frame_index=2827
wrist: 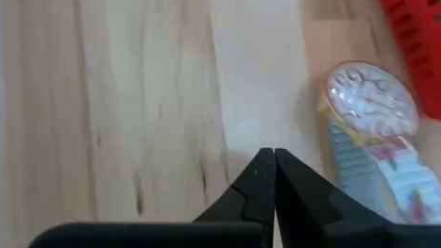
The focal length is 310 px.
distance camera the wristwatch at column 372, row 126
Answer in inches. 4.6 in.
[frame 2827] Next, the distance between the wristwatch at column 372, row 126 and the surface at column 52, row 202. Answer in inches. 5.0 in.
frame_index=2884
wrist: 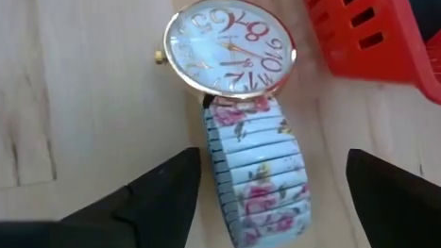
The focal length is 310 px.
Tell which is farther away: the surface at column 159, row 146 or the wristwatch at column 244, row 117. The surface at column 159, row 146.
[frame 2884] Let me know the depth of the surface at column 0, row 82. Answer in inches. 4.0 in.
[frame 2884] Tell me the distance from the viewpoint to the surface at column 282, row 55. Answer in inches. 3.7 in.
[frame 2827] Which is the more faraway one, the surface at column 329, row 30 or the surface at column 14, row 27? The surface at column 329, row 30.
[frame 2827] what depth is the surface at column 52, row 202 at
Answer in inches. 4.8 in.
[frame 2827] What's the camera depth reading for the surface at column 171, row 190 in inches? 5.1 in.
